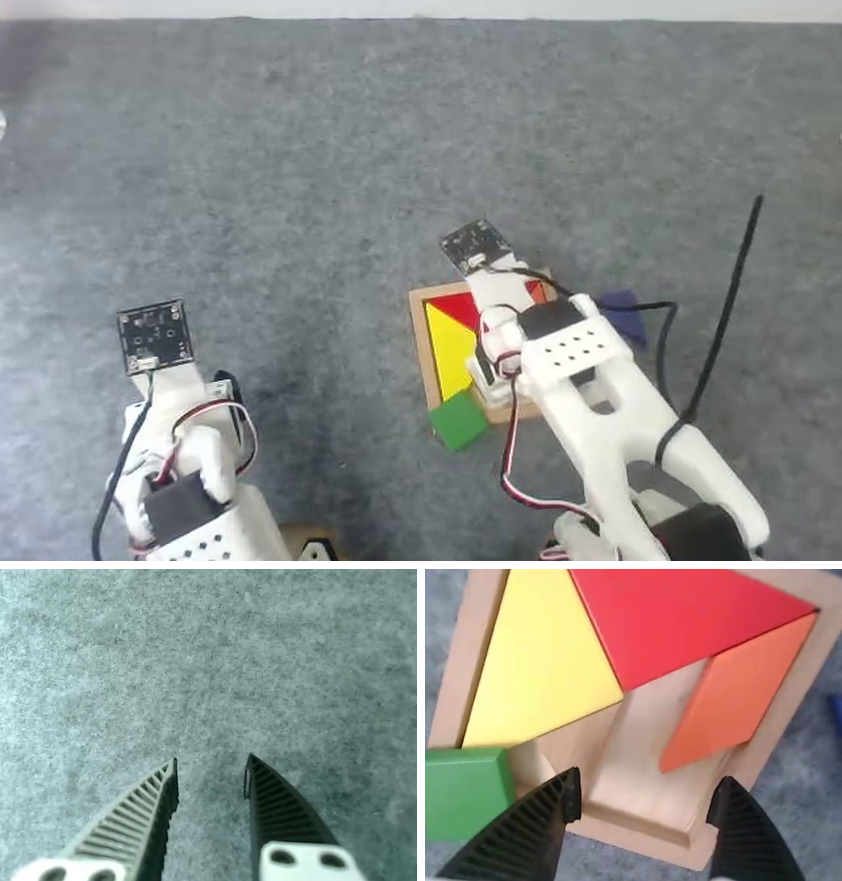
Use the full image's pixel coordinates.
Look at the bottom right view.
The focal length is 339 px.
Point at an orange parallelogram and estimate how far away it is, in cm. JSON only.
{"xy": [729, 699], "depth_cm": 12.2}
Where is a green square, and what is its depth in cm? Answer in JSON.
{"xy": [458, 789], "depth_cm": 12.0}
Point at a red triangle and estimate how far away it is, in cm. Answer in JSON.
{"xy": [676, 606], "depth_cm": 11.2}
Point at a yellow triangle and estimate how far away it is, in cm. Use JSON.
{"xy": [541, 658], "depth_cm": 11.7}
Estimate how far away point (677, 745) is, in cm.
12.9
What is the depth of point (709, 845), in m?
0.139
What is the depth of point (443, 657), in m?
0.125
